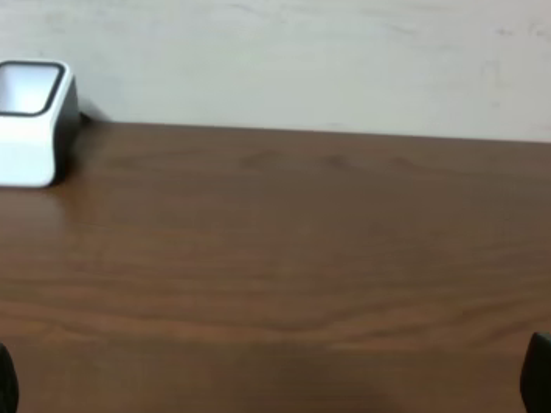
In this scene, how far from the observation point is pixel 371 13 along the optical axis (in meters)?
0.542

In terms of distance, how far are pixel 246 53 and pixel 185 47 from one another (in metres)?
0.068

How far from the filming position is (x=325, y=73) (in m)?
0.576

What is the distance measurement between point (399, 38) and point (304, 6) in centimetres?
11.1

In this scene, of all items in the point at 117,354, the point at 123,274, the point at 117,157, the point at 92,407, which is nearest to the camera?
the point at 92,407

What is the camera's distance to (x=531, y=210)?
19.16 inches

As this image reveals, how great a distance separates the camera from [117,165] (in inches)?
19.97

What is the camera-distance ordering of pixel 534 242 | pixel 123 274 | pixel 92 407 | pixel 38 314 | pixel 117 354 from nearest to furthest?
pixel 92 407, pixel 117 354, pixel 38 314, pixel 123 274, pixel 534 242

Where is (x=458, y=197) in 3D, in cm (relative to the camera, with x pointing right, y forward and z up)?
(17.9, 49.8, 0.8)

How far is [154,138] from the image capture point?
1.860 feet

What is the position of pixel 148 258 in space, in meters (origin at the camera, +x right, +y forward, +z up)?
(-0.098, 0.385, -0.040)

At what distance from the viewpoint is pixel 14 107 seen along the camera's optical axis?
454 mm

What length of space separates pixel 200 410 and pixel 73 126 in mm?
353

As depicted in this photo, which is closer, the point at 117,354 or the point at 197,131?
the point at 117,354

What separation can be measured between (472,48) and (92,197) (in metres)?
0.437

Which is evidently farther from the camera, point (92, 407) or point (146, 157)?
point (146, 157)

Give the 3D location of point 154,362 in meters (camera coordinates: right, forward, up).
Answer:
(-0.073, 0.301, -0.094)

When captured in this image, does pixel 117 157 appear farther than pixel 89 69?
No

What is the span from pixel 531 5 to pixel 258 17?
29.3 cm

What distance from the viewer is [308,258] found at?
40.0 cm

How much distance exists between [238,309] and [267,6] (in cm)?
34.3

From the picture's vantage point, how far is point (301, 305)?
13.92 inches

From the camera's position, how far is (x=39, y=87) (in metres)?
0.470
